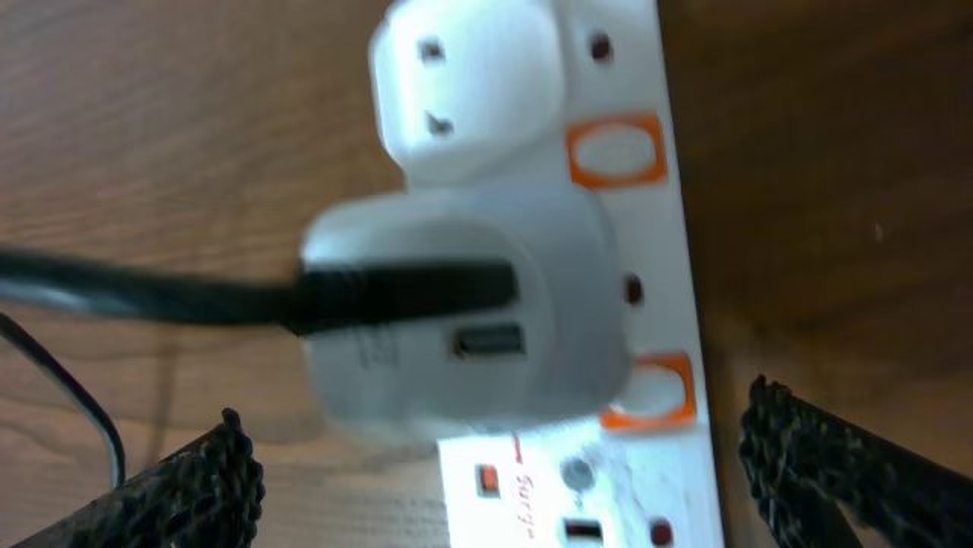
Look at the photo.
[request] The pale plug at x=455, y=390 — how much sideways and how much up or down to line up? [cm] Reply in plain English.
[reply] Move the gripper 0.5 centimeters to the left and 1.6 centimeters up.
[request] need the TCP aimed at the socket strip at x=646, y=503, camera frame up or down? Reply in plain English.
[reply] The gripper should go down.
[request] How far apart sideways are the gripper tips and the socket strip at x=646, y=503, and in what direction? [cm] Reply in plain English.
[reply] Should be 3.8 centimeters to the right.
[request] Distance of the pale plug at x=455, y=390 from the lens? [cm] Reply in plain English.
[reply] I'd say 8.7 centimeters.
